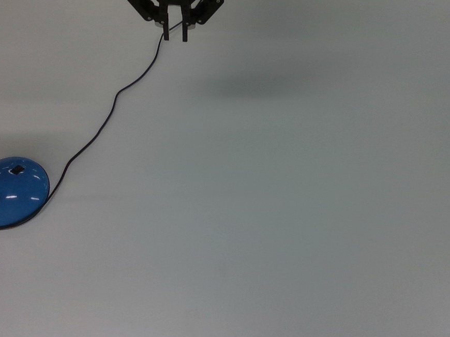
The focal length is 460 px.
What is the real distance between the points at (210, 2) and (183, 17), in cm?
4.7
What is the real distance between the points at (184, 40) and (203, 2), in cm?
6.8
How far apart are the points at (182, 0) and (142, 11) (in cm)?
6.4
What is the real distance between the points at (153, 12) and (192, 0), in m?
0.063
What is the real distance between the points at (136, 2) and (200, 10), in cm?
9.1
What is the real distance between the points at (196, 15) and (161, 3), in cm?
5.7
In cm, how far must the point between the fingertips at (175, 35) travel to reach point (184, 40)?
1.8
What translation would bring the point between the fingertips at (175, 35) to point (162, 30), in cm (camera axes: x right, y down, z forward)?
-1.5, -0.1, -2.1
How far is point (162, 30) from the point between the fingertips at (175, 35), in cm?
2.7
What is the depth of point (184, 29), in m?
0.669
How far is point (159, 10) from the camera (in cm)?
62.2
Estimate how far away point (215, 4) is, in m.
0.624
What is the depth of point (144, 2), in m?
0.624
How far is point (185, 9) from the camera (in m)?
0.622
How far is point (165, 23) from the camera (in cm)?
65.8
